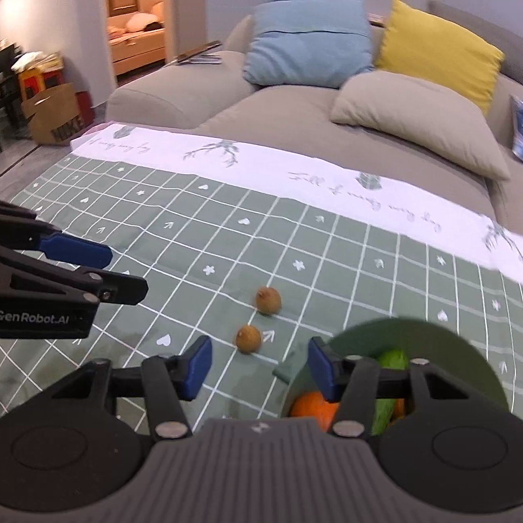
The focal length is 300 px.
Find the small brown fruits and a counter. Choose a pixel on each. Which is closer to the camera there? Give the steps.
Small brown fruits: at (248, 339), depth ≈ 28.0 cm
Counter: at (184, 241), depth ≈ 38.9 cm
Comparison: 28.0 < 38.9
Closer: small brown fruits
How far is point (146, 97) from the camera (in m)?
0.657
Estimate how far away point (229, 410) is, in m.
0.253
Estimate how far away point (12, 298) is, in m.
0.078
